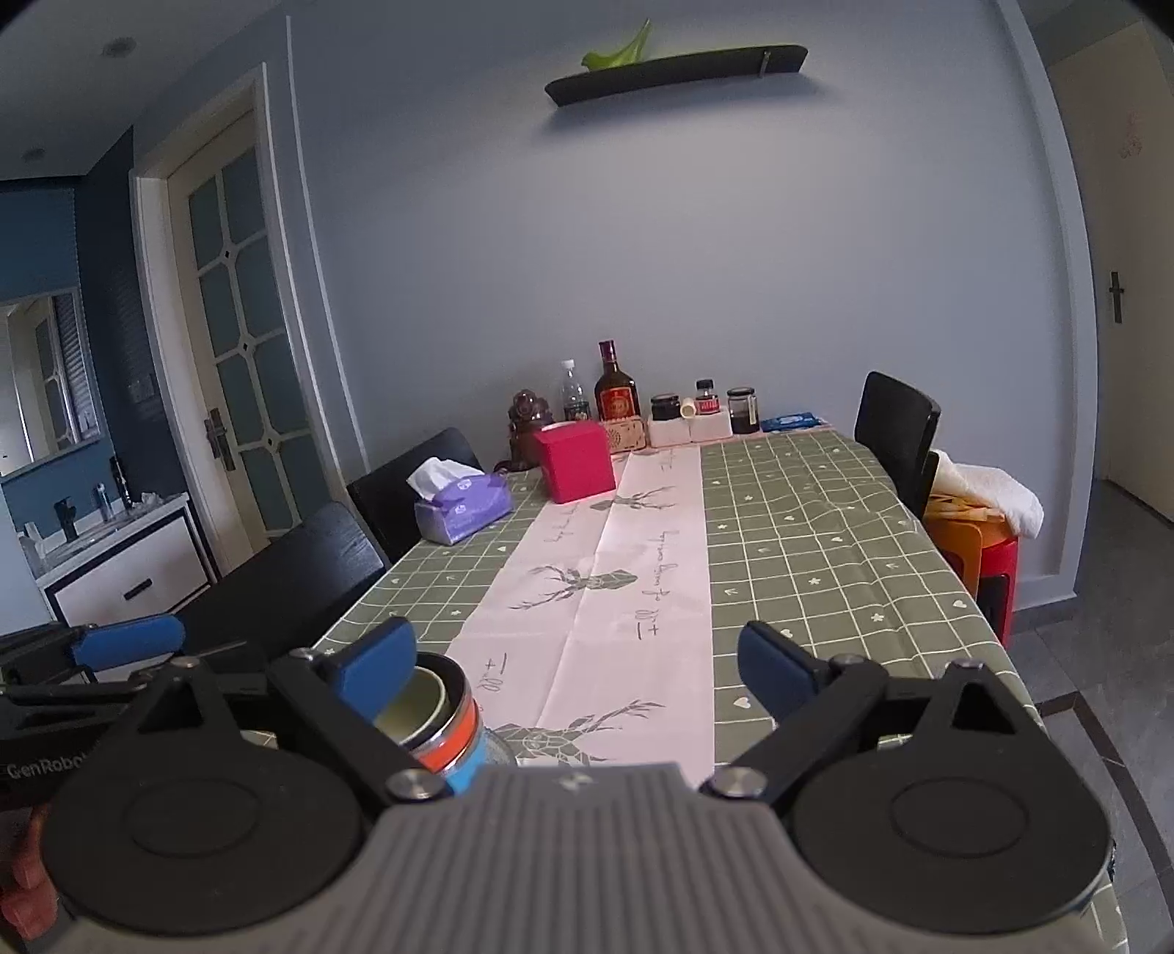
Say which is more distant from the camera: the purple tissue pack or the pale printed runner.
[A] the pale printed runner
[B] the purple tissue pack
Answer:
[B] the purple tissue pack
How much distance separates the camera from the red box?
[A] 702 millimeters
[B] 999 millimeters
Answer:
[B] 999 millimeters
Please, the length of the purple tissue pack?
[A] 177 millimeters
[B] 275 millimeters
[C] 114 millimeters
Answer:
[A] 177 millimeters
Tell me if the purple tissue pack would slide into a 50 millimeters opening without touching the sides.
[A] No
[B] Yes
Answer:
[A] No
